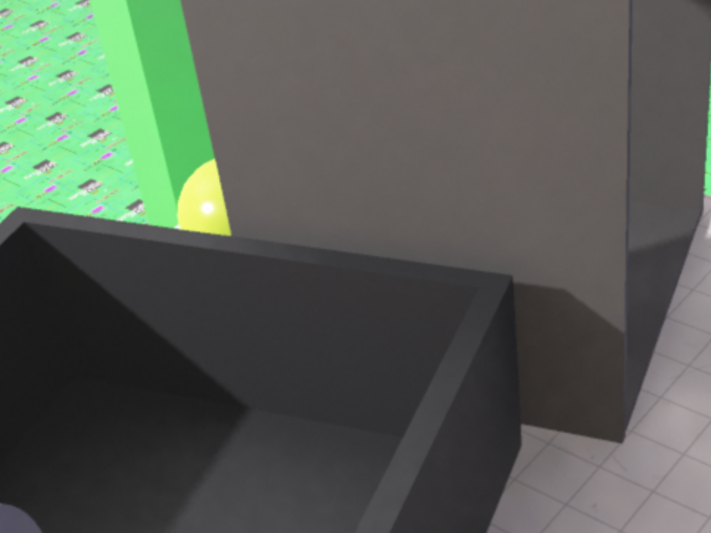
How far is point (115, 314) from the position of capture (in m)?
0.742

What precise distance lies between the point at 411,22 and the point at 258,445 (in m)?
0.269

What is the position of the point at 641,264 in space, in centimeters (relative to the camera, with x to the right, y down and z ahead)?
(18.8, -0.2, 81.1)

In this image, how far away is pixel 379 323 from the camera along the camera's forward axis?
66.5 cm

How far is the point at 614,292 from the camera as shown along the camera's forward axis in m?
0.630

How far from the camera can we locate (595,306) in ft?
2.102

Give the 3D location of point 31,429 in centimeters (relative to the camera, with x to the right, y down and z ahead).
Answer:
(-19.3, 9.7, 75.7)

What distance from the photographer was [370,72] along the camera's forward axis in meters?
0.612

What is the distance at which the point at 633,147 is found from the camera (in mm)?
846

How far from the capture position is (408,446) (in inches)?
21.20

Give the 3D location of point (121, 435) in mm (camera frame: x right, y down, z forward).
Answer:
(-138, 99, 743)

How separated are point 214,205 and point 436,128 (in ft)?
0.800

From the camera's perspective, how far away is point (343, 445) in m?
0.712

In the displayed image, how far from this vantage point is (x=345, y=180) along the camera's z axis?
0.658 m
